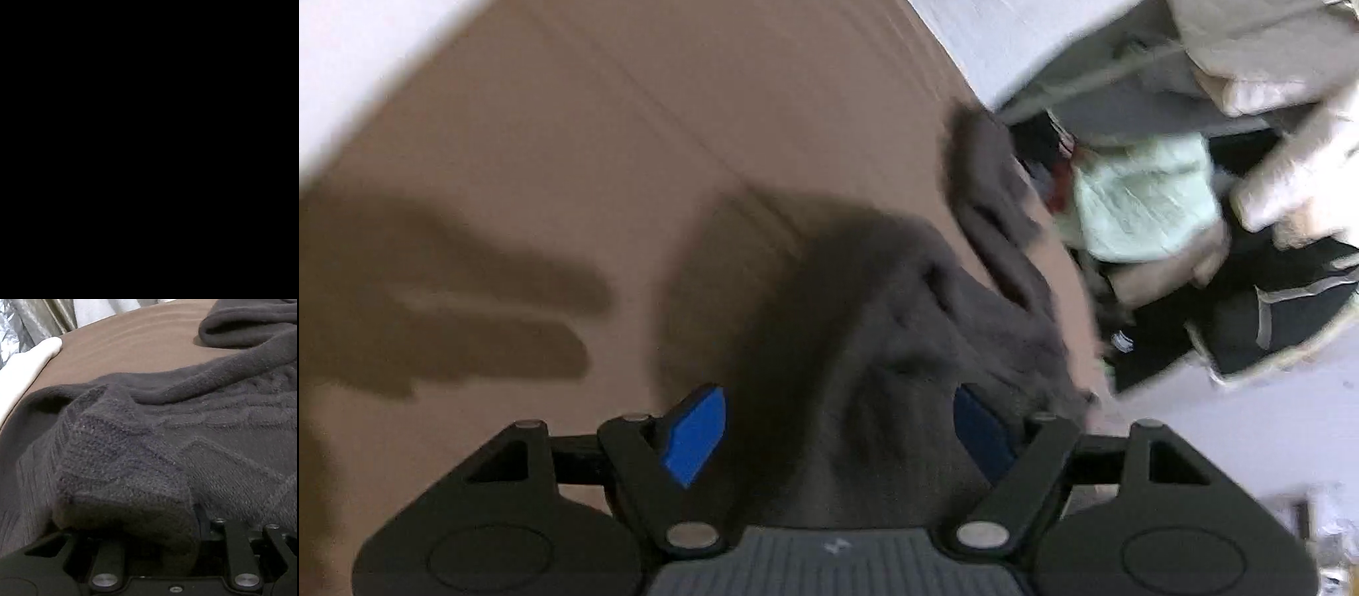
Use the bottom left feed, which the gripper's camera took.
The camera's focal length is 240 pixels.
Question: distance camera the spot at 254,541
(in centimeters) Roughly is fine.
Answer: 8 cm

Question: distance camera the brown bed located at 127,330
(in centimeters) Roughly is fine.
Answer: 40 cm

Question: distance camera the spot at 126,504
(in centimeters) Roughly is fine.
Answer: 8 cm

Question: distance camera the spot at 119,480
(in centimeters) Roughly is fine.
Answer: 8 cm

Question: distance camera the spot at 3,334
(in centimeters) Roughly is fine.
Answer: 95 cm

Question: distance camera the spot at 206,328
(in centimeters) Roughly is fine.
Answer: 28 cm

